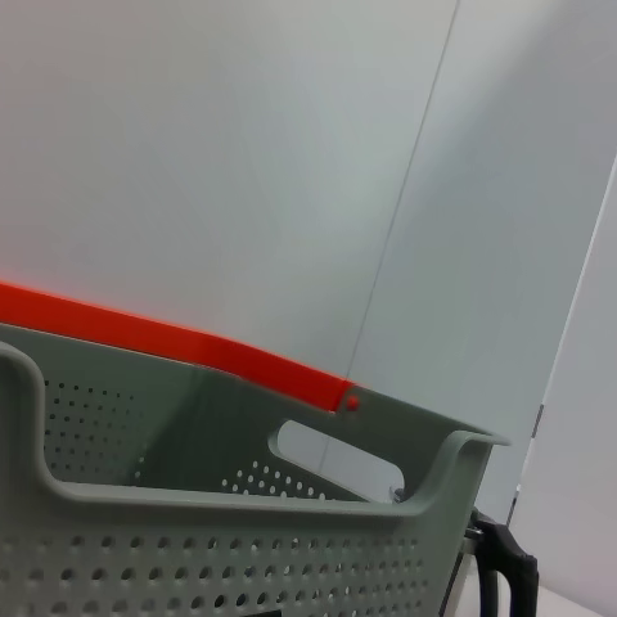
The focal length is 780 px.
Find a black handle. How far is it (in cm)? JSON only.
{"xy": [498, 553], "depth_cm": 55.1}
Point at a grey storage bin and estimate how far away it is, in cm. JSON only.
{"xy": [21, 437], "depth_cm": 20.7}
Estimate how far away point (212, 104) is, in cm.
53.4
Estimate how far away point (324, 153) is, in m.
0.61
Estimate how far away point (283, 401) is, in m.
0.53
